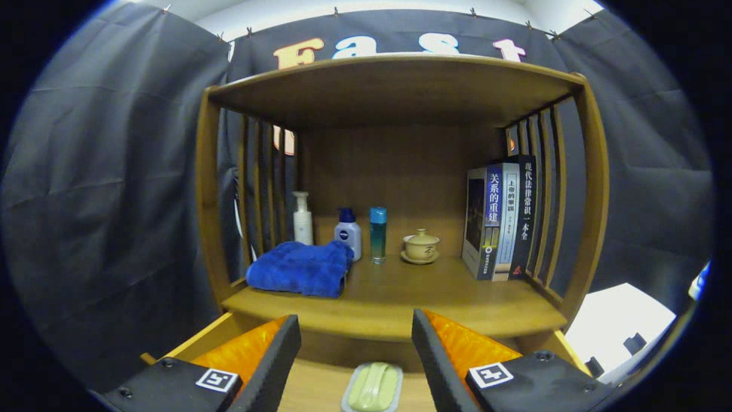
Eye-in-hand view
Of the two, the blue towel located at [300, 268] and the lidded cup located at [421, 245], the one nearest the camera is the blue towel.
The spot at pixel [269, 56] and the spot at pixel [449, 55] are 132.9 centimeters apart.
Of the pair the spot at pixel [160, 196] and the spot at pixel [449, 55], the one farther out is the spot at pixel [160, 196].
